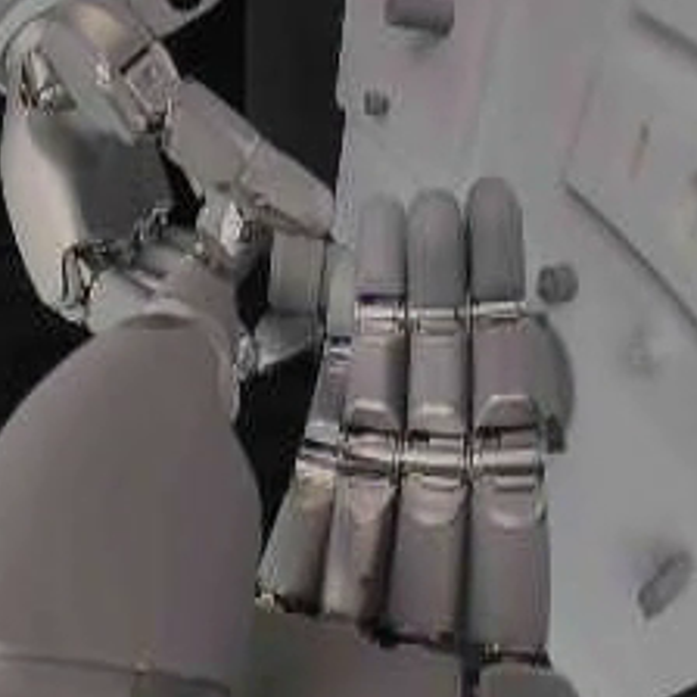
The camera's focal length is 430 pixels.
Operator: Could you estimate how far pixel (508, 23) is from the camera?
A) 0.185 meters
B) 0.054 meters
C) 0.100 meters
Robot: A
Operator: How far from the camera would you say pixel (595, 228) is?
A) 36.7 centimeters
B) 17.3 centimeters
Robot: B
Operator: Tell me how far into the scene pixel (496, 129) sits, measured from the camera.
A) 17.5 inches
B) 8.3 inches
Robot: B
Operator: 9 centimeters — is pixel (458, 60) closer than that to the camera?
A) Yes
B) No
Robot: B
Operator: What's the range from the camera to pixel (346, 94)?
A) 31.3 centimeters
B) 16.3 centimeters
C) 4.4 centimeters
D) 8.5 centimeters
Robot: A
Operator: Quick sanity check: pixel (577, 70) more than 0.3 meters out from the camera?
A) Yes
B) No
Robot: B
